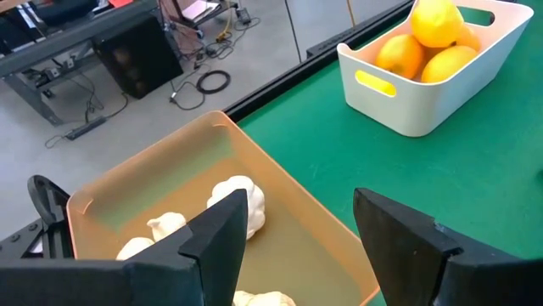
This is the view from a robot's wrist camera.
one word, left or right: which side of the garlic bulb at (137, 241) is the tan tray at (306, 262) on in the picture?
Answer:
Right.
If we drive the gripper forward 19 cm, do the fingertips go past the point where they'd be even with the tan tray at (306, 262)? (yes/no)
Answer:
Yes.
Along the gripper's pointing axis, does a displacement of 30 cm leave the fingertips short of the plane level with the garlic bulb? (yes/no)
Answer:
No.
